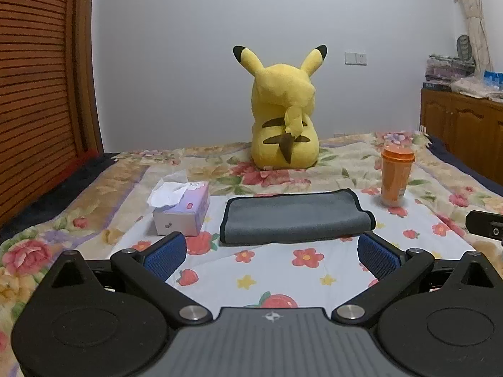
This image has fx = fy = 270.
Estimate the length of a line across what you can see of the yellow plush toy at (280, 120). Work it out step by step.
Physical span ≈ 35.0 cm
Edge pixels: (280, 64), (280, 168)
Span in the image = 168 − 64 = 104 px
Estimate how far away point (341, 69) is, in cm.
177.0
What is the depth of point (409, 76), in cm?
180.1
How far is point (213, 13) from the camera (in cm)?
155.3
